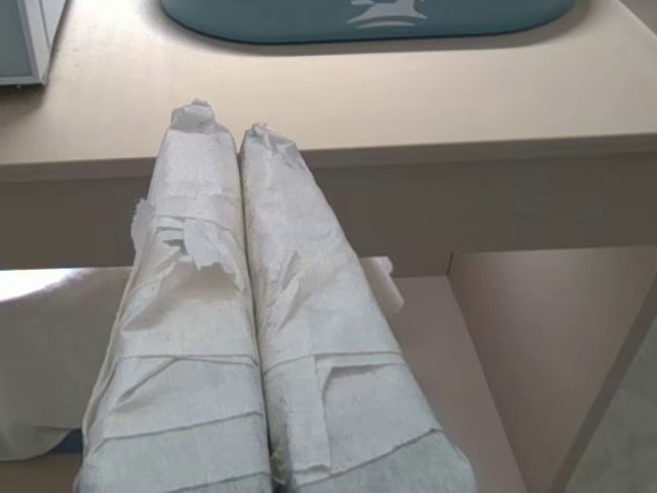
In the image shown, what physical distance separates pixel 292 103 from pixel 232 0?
10.0 centimetres

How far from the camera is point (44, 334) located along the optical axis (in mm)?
697

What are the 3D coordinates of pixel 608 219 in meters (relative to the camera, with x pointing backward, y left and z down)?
(-0.547, -0.183, -0.020)

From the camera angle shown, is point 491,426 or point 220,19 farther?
point 491,426

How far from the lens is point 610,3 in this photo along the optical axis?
1.997ft

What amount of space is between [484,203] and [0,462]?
60.7 centimetres

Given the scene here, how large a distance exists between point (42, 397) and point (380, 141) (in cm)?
48.1

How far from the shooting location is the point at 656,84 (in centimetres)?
53.0

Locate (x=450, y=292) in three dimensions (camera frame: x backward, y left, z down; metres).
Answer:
(-1.056, -0.155, 0.060)

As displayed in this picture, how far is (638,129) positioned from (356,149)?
0.17 m

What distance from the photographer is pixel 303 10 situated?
531 mm

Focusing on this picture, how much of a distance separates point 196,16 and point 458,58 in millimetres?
191

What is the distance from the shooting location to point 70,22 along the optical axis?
553mm

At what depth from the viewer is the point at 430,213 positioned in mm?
507

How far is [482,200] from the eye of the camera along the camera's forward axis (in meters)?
0.51

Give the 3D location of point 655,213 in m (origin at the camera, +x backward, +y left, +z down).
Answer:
(-0.553, -0.213, -0.024)

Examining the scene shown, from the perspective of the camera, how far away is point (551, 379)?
796 millimetres

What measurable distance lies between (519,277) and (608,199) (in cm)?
32.6

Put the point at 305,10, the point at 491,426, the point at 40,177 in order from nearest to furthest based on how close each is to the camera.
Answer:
the point at 40,177 → the point at 305,10 → the point at 491,426

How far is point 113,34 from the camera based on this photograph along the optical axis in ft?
1.78

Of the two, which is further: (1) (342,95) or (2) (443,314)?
(2) (443,314)

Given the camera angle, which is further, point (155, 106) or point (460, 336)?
point (460, 336)

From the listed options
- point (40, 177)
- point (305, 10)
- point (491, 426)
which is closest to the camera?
point (40, 177)
